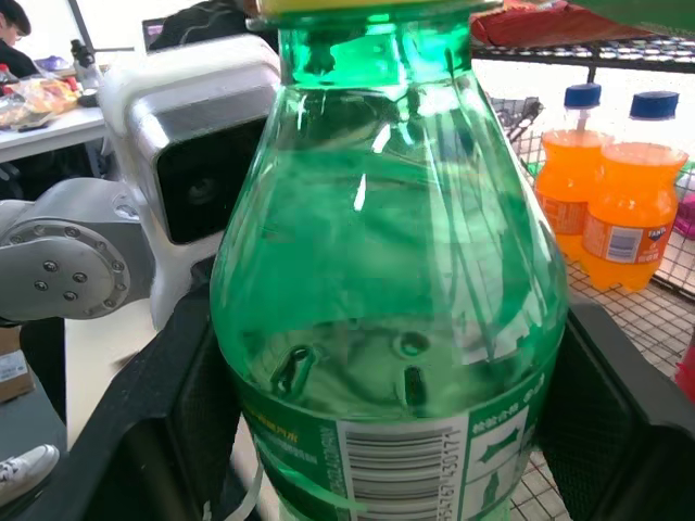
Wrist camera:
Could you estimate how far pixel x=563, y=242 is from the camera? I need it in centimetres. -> Depth: 40.1 cm.
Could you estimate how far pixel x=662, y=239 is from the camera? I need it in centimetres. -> Depth: 33.9 cm.
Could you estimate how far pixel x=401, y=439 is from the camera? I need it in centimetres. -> Depth: 5.6 cm.
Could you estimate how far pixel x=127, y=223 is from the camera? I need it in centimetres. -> Depth: 18.3 cm.
